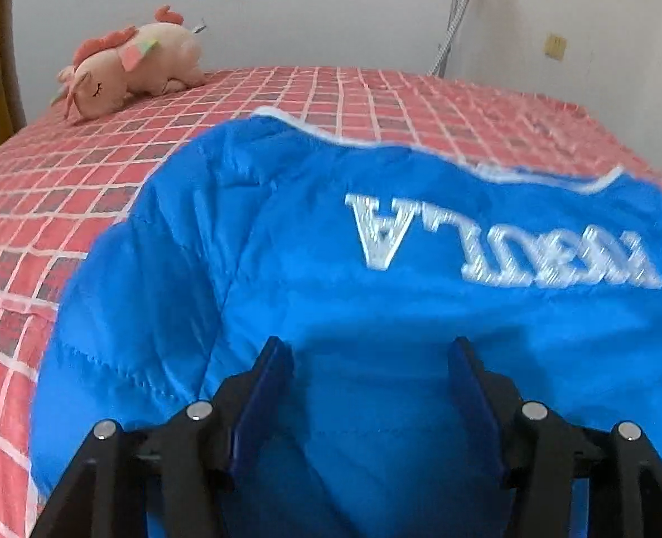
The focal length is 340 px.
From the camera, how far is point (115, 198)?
273 mm

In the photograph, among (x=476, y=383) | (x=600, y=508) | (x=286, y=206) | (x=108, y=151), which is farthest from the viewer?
(x=108, y=151)

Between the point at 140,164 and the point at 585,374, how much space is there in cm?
41.3

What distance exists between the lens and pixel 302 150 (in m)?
0.207

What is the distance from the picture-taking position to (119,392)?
0.097 m

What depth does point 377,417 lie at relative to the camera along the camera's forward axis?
106 millimetres

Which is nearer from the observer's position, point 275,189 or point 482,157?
point 275,189

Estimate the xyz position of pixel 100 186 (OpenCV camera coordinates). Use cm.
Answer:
(-24.2, -8.2, 29.0)

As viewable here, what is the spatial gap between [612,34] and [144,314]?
5.369ft

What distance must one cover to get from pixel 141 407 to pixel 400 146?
21.4cm

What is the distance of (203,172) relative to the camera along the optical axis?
0.562ft

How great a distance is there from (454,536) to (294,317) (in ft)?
0.318

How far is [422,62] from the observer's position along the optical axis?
0.987 meters

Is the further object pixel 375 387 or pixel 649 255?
pixel 649 255

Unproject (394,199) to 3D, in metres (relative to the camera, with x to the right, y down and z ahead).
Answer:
(0.033, -0.037, 0.179)

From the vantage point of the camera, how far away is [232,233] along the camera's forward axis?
0.505 feet

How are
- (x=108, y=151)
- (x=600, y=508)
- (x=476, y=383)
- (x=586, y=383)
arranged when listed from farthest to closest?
(x=108, y=151) > (x=586, y=383) > (x=476, y=383) > (x=600, y=508)

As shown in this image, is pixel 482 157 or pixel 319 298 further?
pixel 482 157

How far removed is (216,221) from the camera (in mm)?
157

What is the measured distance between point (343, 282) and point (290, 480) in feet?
0.262

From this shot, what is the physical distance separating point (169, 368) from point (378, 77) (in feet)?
2.273

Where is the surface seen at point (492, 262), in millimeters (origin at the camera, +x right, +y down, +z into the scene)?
(80, -3, 157)

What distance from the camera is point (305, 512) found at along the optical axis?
0.083 meters
